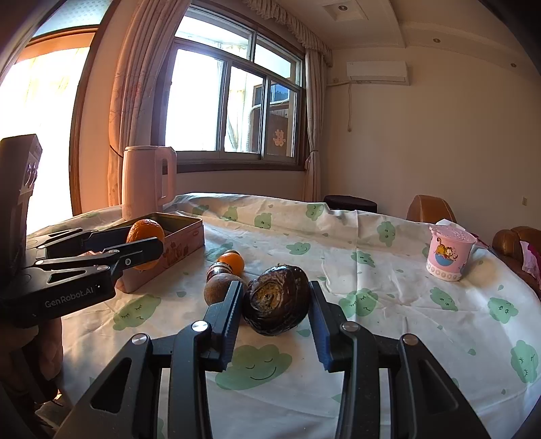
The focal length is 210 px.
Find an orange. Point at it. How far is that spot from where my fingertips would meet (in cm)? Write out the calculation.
Where the fingertips would meet: at (274, 289), depth ≈ 12.9 cm
Orange: at (232, 258), depth ≈ 27.8 cm
Ahead = object depth - fingertip depth = 27.8 - 12.9 = 14.9 cm
Right of the fingertips ≈ -5.7 cm
Down from the fingertips ≈ -0.1 cm
Distance = √(ahead² + right² + down²) = √(14.9² + (-5.7)² + (-0.1)²) = 16.0 cm
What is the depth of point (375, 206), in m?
1.955
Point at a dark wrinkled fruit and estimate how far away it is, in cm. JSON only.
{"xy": [277, 299], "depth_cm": 10.1}
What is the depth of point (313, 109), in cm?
207.2
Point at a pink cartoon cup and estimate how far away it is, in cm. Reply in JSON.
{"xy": [449, 253], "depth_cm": 26.1}
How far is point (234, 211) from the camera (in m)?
0.524
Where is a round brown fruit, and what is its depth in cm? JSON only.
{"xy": [215, 291], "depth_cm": 18.9}
